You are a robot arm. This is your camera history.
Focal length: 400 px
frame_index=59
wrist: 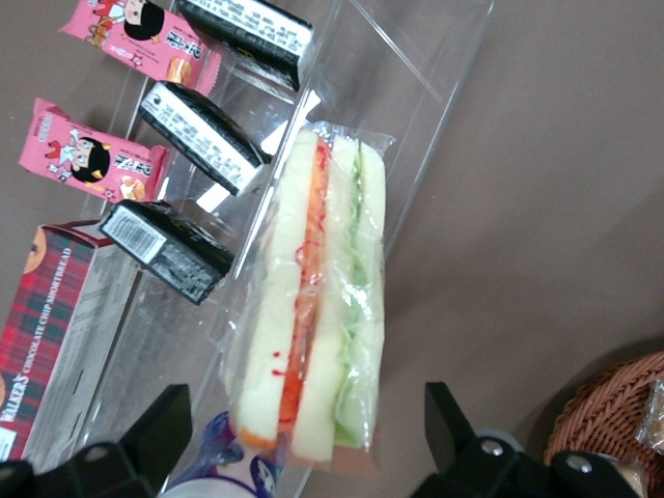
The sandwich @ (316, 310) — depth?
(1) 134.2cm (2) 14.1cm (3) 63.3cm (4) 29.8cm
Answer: 2
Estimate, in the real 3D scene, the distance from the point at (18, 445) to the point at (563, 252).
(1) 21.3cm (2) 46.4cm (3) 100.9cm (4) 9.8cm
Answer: 2
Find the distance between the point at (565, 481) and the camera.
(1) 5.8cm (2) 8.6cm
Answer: 2
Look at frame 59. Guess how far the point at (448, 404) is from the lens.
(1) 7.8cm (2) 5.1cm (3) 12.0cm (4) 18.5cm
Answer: 3
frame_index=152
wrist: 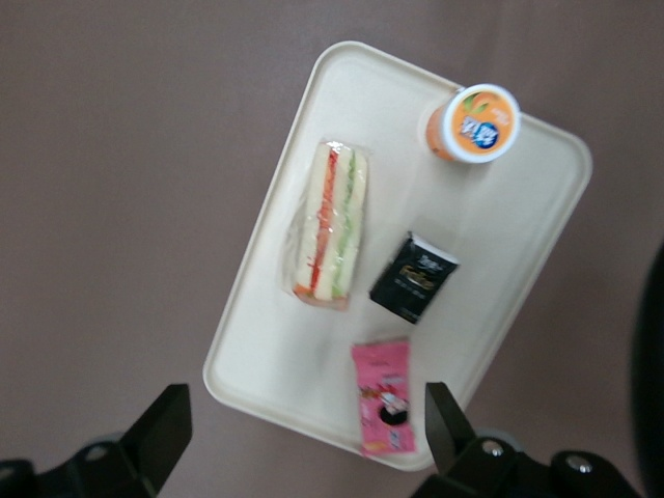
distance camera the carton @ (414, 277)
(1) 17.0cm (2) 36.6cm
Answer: 2
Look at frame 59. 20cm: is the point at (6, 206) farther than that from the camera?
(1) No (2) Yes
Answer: 2
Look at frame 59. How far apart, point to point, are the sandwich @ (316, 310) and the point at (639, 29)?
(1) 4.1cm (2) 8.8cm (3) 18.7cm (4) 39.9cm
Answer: 4
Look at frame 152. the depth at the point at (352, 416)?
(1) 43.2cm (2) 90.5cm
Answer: 1
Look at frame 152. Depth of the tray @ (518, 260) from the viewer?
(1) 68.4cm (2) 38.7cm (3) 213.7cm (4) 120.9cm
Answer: 2
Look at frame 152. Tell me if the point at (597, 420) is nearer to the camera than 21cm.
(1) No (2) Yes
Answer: 1
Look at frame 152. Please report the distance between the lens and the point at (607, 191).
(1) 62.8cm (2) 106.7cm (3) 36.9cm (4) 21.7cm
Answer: 3
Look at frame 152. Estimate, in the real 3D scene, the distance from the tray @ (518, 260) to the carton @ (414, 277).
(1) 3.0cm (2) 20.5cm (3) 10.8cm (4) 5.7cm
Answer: 3
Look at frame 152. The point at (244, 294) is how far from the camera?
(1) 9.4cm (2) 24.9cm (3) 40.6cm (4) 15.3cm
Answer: 3
